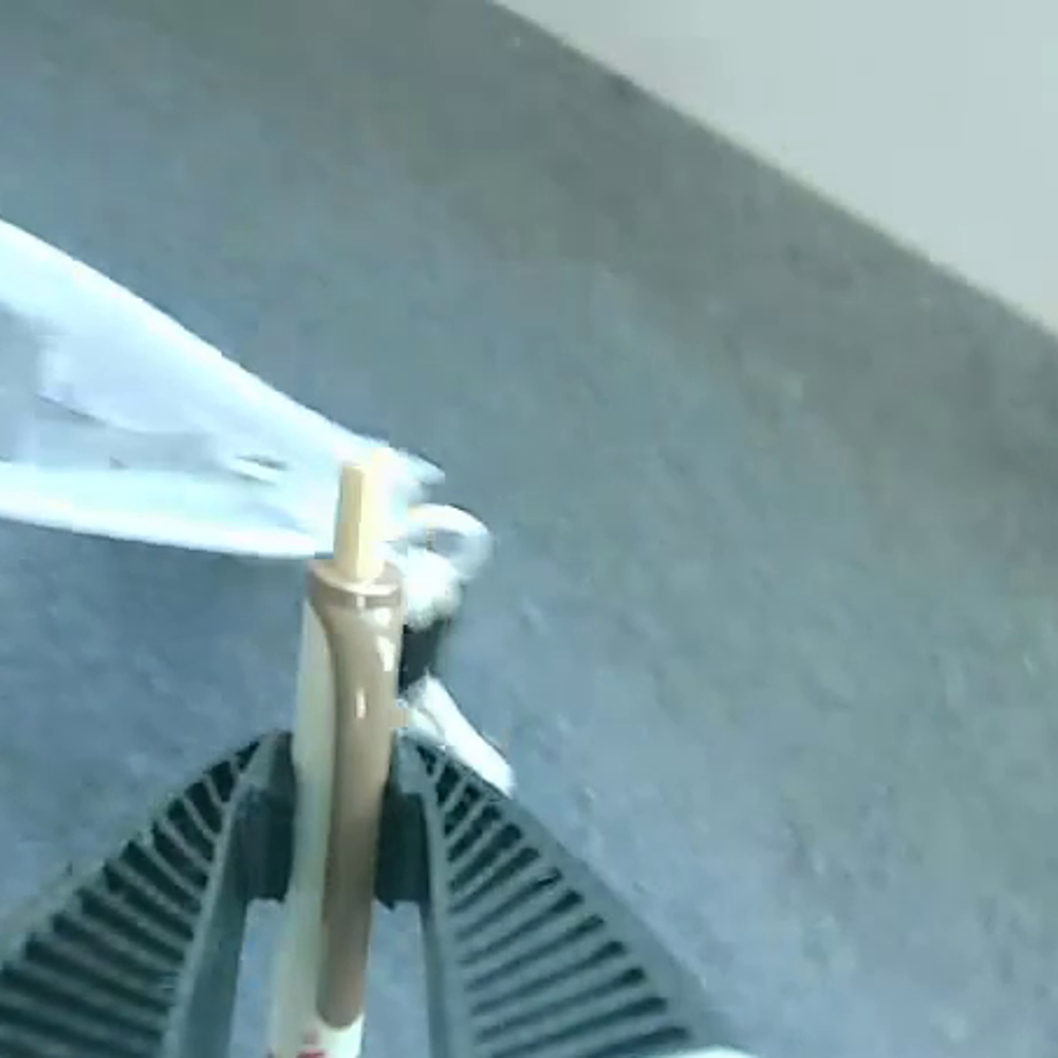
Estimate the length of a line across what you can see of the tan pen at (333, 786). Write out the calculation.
True size ≈ 1.0 cm
Endpoints: (297, 784), (383, 791)
Size in the image = sqrt((383 - 297)^2 + (791 - 784)^2) = 86 px
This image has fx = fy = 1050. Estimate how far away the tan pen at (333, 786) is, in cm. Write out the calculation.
Depth = focal length * true size / size in the image = 1050 * 1.0 / 86 = 12.2 cm
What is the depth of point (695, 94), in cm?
46.3
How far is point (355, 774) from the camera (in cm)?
12.1
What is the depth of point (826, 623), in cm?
35.6
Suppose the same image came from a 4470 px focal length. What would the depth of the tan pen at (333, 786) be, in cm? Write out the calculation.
Depth = focal length * true size / size in the image = 4470 * 1.0 / 86 = 52.0 cm
